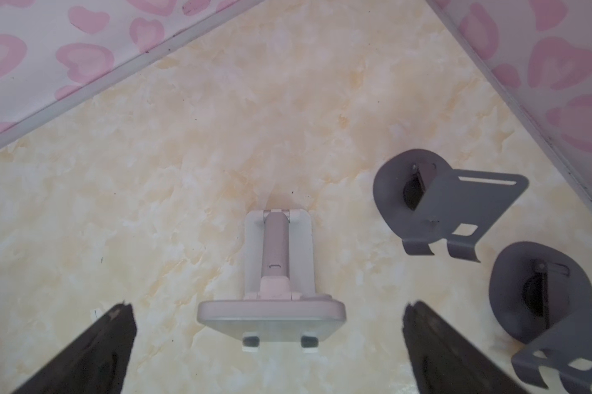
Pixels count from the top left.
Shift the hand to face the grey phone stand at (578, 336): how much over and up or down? About 228 mm right and 111 mm down.
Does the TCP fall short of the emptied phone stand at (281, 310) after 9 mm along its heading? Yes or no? yes
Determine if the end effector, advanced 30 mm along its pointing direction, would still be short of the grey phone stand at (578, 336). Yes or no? yes
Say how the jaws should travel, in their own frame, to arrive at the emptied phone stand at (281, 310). It's 8 mm right, 23 mm down and 20 mm forward.
